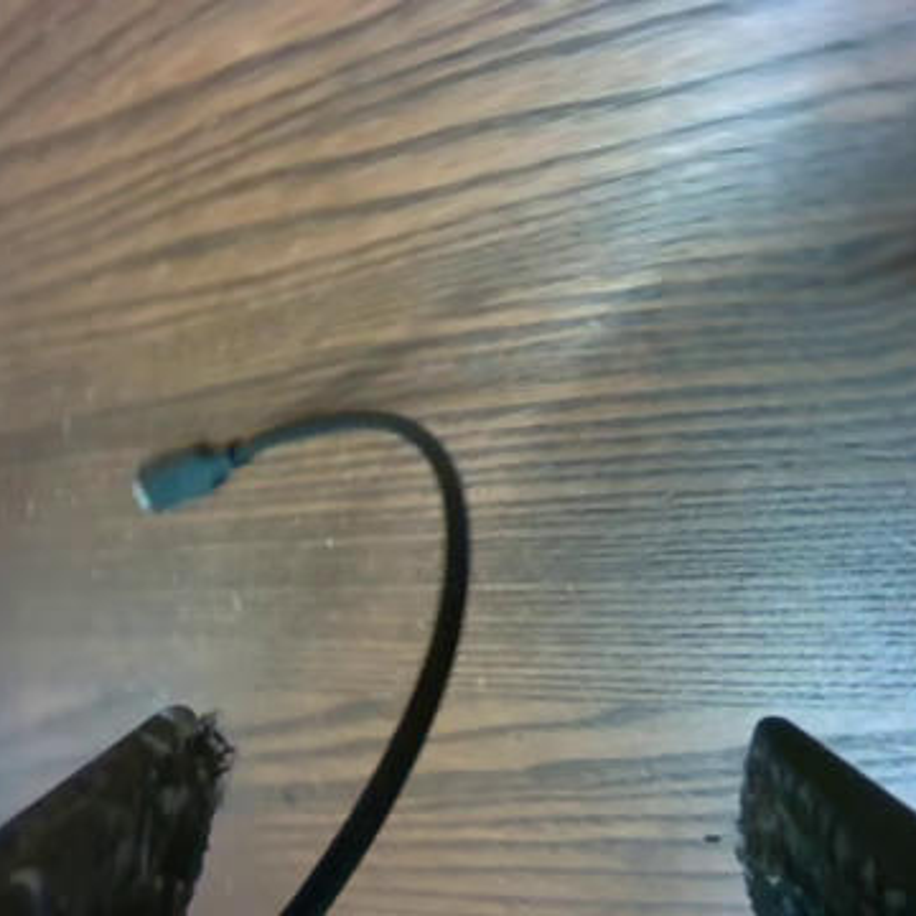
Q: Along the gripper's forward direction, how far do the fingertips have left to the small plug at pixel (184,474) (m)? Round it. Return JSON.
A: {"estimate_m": 0.12}
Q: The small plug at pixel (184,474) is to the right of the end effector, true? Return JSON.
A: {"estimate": false}
